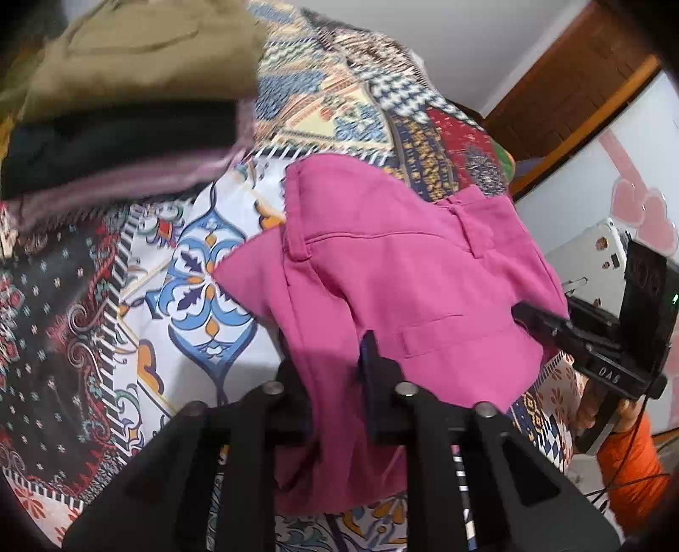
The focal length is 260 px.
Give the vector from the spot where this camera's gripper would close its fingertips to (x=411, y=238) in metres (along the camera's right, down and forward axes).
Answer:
(0.039, -0.054, 0.006)

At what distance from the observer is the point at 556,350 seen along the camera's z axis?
143mm

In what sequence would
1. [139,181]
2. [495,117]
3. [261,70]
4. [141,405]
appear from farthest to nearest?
1. [495,117]
2. [261,70]
3. [139,181]
4. [141,405]

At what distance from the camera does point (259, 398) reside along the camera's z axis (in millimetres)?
71

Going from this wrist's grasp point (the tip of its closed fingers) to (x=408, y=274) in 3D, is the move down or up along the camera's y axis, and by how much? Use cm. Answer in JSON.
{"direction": "up", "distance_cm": 3.4}

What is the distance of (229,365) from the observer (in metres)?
0.115

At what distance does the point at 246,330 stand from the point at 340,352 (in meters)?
0.055

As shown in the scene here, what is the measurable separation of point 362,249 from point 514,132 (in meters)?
2.209

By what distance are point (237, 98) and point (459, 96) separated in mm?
2240

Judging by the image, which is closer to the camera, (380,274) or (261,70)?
(380,274)

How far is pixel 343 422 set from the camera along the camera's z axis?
0.091m

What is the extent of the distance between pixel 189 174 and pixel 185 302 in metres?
0.114

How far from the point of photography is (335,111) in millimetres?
215

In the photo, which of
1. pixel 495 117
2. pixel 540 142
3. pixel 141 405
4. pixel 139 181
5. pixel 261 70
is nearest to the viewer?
pixel 141 405

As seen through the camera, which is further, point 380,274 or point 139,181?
point 139,181

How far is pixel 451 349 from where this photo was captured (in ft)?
0.378

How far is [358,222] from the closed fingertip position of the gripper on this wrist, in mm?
62

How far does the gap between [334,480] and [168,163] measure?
8.98 inches

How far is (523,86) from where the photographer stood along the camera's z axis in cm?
126.0

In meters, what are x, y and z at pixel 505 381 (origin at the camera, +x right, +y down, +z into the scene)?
(0.091, 0.060, 0.115)

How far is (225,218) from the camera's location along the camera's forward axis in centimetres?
17.1

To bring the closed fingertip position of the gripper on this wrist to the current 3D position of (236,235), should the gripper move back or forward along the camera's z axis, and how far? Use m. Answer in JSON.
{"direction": "forward", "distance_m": 0.036}

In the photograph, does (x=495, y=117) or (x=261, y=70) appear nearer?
(x=261, y=70)

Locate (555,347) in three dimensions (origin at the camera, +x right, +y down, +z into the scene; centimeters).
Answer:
(16.3, 5.6, 14.1)

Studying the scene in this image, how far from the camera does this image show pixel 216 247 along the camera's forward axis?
0.505 feet

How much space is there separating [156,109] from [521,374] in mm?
295

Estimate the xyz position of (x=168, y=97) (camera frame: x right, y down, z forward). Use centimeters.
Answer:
(-11.3, -11.6, 11.3)
